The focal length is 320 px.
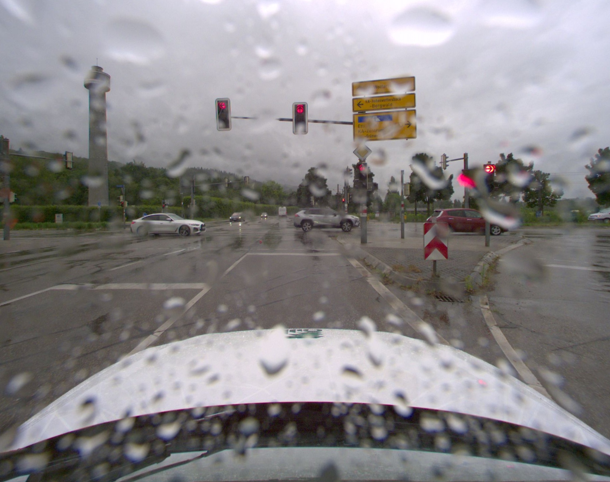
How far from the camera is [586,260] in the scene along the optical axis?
33.3ft

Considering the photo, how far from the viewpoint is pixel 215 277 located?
7.36 metres

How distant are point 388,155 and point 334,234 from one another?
284 inches

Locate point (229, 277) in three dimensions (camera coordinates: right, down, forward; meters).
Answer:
(-1.76, 0.81, 7.38)

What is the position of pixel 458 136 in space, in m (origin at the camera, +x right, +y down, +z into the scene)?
(6.10, -4.15, 12.74)

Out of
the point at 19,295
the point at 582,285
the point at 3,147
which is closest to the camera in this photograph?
the point at 19,295

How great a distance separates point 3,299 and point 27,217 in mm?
51978

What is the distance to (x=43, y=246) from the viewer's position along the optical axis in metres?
15.7

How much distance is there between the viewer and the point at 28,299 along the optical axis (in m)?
5.83

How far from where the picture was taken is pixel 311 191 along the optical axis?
192 feet

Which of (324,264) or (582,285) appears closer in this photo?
(582,285)

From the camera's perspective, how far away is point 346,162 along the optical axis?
45.5ft

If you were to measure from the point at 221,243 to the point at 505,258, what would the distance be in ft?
37.0

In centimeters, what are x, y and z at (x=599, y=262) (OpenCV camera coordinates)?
(851, 57, 980)

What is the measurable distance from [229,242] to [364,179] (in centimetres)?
3829

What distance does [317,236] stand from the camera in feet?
72.7

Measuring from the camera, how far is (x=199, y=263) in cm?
931

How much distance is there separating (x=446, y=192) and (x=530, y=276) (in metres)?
39.9

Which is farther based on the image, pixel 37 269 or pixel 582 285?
pixel 37 269

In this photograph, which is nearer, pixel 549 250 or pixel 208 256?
pixel 208 256

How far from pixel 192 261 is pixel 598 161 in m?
52.6

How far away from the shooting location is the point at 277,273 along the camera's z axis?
7741 millimetres

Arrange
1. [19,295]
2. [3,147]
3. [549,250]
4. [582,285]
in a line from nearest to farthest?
1. [19,295]
2. [582,285]
3. [549,250]
4. [3,147]
